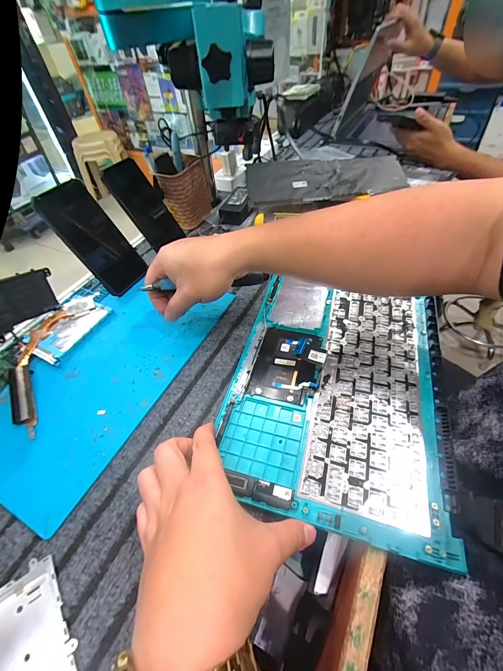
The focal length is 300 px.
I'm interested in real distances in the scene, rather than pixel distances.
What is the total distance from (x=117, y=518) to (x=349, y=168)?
0.700 m

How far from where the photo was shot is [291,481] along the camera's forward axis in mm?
280

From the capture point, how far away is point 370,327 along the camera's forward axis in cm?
39.8

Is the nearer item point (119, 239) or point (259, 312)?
point (259, 312)

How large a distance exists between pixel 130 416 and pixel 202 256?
0.648 ft

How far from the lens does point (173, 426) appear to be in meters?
0.329

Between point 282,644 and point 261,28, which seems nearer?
point 282,644

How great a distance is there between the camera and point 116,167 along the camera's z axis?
1.592 feet

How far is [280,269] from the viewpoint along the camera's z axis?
1.084 ft

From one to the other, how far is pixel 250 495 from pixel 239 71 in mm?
540

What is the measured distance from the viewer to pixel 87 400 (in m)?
0.357

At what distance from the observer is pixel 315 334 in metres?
0.394

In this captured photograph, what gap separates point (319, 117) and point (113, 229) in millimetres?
918

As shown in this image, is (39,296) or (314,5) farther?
(314,5)

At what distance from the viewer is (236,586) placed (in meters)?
0.171

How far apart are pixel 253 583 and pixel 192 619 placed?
0.039 m

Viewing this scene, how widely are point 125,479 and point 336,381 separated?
0.803 ft

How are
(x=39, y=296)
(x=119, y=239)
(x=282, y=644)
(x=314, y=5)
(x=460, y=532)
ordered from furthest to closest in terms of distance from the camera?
(x=314, y=5) > (x=119, y=239) > (x=39, y=296) > (x=282, y=644) > (x=460, y=532)

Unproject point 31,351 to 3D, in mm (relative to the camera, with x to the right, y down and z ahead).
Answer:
(-296, 22, 402)

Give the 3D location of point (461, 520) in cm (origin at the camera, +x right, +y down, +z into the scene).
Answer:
(17.5, 15.4, 24.9)

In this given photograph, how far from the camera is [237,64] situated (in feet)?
1.375

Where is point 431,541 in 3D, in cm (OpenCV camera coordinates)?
(14.7, 16.8, 24.4)

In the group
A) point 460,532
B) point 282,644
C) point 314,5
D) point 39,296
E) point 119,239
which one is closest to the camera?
point 460,532
